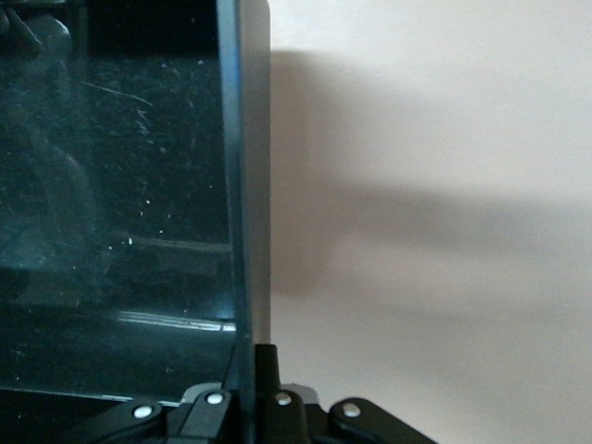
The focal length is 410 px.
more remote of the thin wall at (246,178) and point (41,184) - point (41,184)
